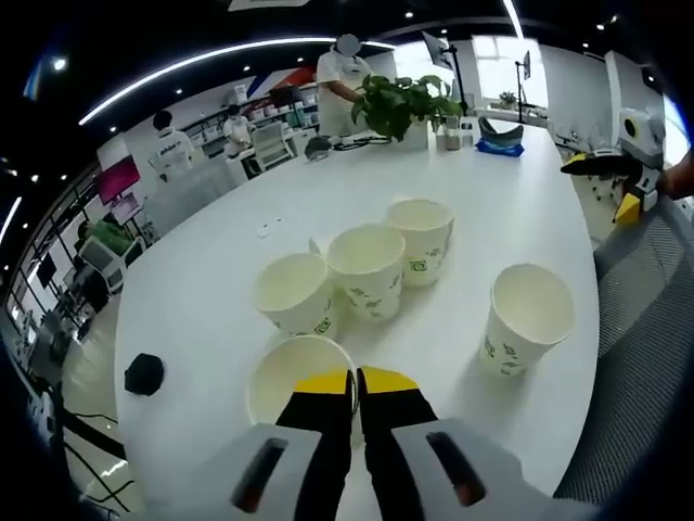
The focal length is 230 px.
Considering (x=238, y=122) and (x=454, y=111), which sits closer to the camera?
(x=454, y=111)

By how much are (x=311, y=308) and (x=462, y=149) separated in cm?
79.5

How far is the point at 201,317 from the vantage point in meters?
0.31

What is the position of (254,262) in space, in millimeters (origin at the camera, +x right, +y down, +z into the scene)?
(-179, 5, 394)

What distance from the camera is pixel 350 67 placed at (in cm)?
118.6

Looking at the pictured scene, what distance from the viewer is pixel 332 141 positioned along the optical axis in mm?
1054

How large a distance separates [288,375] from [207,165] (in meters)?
1.07

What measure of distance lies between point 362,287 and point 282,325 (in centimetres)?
7.6

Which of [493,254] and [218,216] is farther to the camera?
[218,216]

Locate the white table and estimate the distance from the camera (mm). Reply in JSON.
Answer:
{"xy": [206, 271], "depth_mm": 413}

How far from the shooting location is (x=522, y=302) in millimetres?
132

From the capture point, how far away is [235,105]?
284.5cm

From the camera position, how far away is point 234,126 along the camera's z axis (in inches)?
117.37

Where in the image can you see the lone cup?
(523,317)

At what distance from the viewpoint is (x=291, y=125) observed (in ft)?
11.73

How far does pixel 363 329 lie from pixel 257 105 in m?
5.63

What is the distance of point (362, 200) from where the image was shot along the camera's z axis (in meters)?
0.49

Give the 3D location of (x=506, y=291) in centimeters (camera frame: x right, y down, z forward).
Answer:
(11.1, 2.3, 13.7)

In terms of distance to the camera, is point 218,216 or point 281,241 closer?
point 281,241
